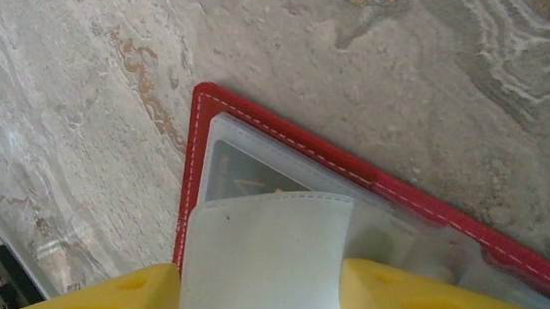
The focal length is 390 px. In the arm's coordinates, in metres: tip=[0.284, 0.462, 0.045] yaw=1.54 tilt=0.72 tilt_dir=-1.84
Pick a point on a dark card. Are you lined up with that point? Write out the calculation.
Dark card: at (238, 175)
Spot straight below the gripper: (287, 258)
Offset right in the picture: about -0.025 m
Offset up in the picture: about 0.013 m
Picture right, in the arm's axes = (cos(yaw), sin(yaw)) = (cos(1.54), sin(1.54)) = (0.031, 1.000)
Picture up, in the arm's axes = (-sin(yaw), cos(yaw)) = (-1.000, 0.031)
Move = offset right * picture right + offset up * picture up = -0.025 * (0.031, 1.000) + 0.013 * (-1.000, 0.031) = (-0.014, -0.025) m
Target = tip + move = (0.284, 0.462) + (-0.014, -0.025) = (0.270, 0.437) m
Distance to move = sqrt((-0.014)^2 + (-0.025)^2) = 0.029 m
Lined up (within 0.02 m)? 0.029 >= 0.02, so no
